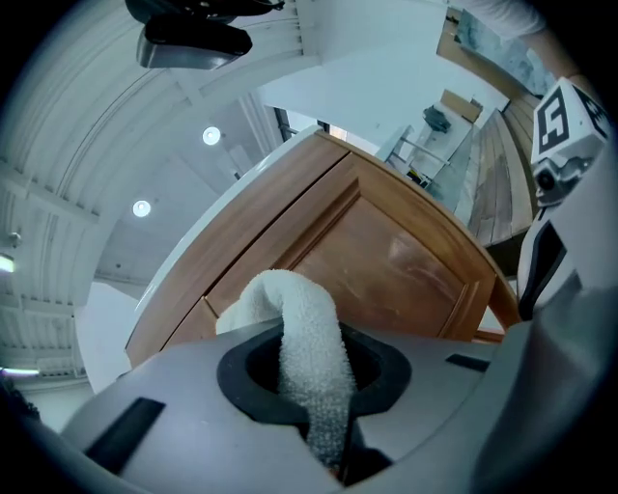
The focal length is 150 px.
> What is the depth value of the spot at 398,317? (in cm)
About 13.4 centimeters from the camera.
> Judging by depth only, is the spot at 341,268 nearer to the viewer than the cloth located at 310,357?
No.
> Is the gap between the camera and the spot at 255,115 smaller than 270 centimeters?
No.
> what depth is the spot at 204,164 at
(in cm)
414.5 centimeters.
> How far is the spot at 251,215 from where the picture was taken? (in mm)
About 176 millimeters.
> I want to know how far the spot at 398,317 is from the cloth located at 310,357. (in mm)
Approximately 121 millimeters.
